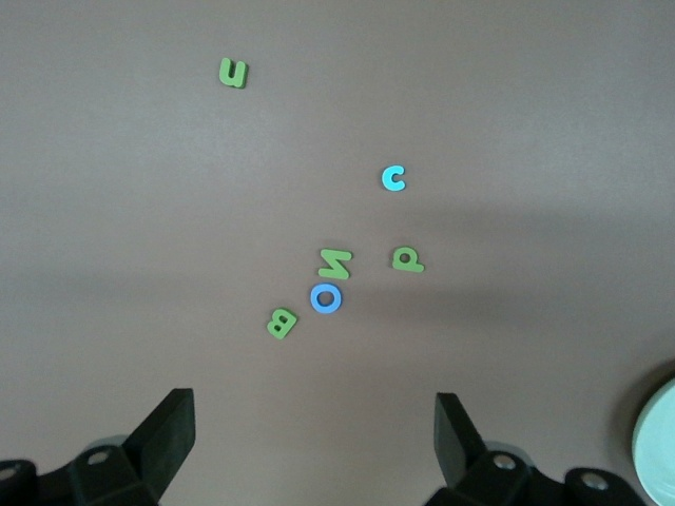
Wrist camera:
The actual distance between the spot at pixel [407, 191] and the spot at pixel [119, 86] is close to 304 millimeters.
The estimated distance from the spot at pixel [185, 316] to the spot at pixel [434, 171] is 308 millimeters.
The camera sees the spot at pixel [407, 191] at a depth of 418 millimeters.
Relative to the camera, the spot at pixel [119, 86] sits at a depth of 400 millimeters.
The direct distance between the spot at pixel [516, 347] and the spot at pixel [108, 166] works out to 475 millimeters.
